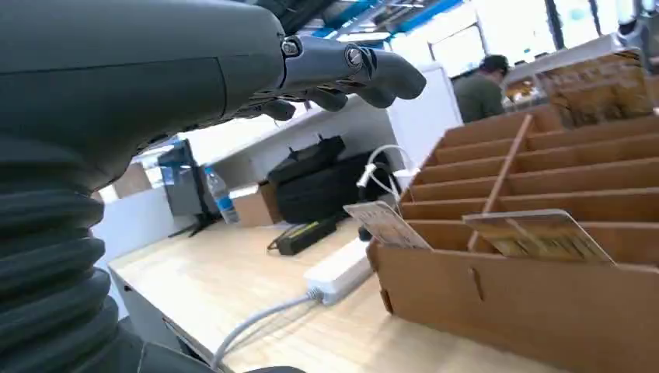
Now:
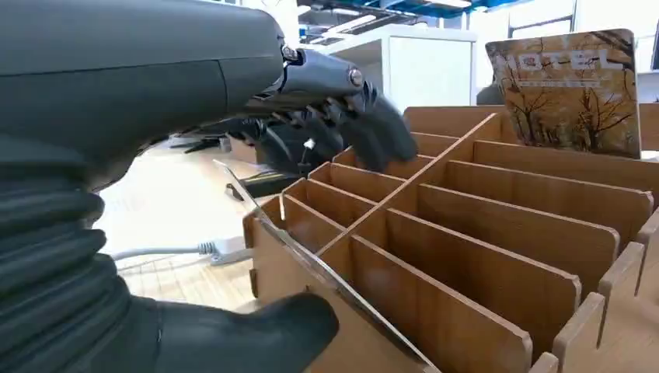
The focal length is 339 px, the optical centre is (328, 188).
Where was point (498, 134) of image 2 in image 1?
[536, 129]
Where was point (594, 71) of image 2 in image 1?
[617, 73]
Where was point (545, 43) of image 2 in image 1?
[581, 64]
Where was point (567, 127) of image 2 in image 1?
[602, 109]
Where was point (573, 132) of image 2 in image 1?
[607, 111]
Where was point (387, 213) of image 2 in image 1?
[499, 202]
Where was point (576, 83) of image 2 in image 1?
[605, 82]
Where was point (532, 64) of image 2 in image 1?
[573, 78]
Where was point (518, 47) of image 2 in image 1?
[562, 70]
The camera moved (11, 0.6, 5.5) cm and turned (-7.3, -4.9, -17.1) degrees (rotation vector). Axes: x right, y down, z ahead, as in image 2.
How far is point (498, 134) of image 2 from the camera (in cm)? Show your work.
In image 1: (536, 129)
Lens distortion: small
Corrected for the turn = (536, 129) rotated by (7.3, 4.9, 17.1) degrees = (598, 153)
Disparity in x = 598 − 498 = 100 px
Pixels from centre = 598 − 328 = 270 px
Depth = (focal length × move right − pixels from centre × move ahead) ÷ disparity = (339 × 11 − 270 × 5.5) ÷ 100 = (3729 − 1485) ÷ 100 = 2244 ÷ 100 = 22.4 cm
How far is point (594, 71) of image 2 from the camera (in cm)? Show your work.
In image 1: (617, 73)
Lens distortion: small
Corrected for the turn = (617, 73) rotated by (7.3, 4.9, 17.1) degrees = (715, 119)
Disparity in x = 715 − 594 = 121 px
Pixels from centre = 715 − 328 = 387 px
Depth = (focal length × move right − pixels from centre × move ahead) ÷ disparity = (339 × 11 − 387 × 5.5) ÷ 121 = (3729 − 2128.5) ÷ 121 = 1600.5 ÷ 121 = 13.2 cm
